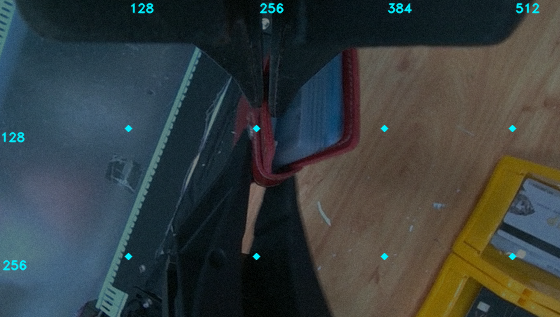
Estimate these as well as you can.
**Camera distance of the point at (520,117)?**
40.1 cm

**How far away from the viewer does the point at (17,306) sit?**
58.0 cm

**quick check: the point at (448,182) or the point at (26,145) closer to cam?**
the point at (448,182)

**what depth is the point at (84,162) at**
53.0 cm

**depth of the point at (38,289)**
56.7 cm

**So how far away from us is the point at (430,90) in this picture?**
42.0 cm

